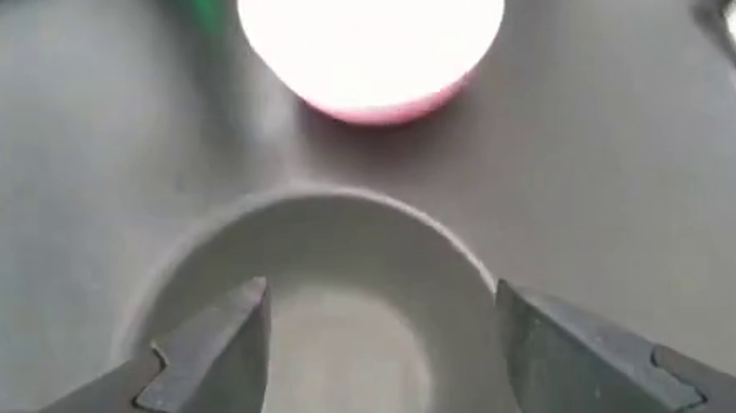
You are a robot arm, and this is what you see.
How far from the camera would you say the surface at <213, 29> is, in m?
0.420 metres
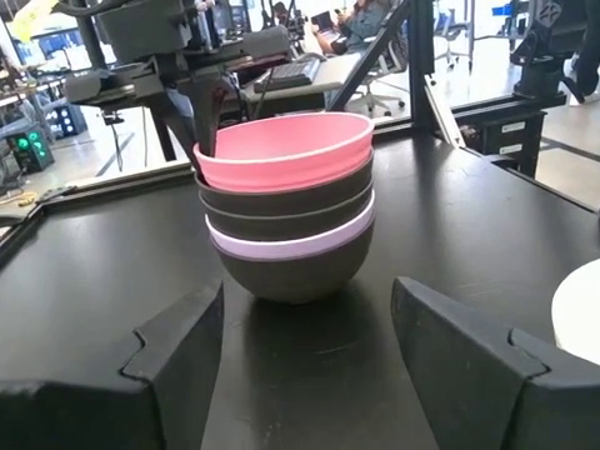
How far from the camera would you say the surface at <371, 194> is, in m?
0.329 metres
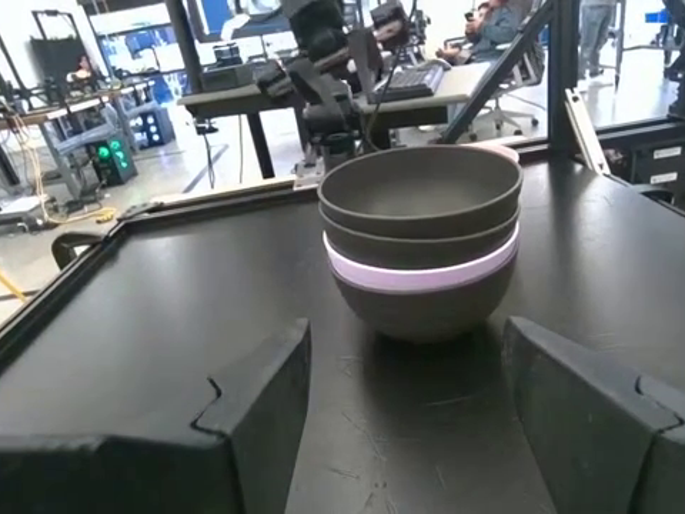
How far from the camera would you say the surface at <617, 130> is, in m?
0.757 metres
